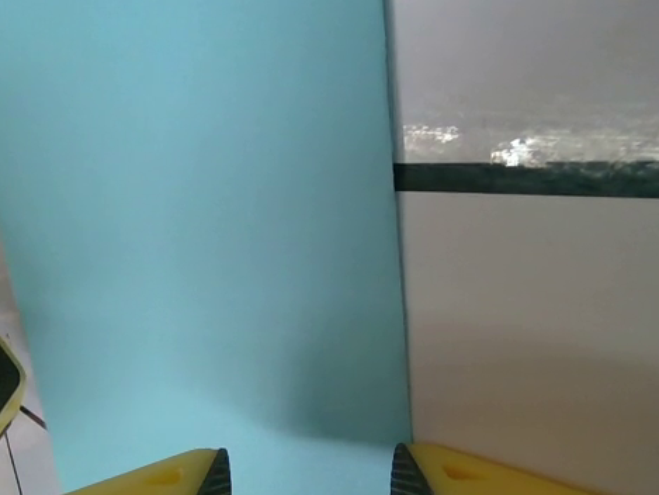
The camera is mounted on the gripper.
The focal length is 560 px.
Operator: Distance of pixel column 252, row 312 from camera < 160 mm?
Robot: yes
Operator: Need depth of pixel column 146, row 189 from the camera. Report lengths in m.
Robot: about 0.125 m
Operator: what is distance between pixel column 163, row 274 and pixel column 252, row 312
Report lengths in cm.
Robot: about 3.1 cm
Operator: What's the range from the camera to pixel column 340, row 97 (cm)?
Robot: about 8.5 cm
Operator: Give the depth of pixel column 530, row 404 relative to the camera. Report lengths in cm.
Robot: about 7.6 cm
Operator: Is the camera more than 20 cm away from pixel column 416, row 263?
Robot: no
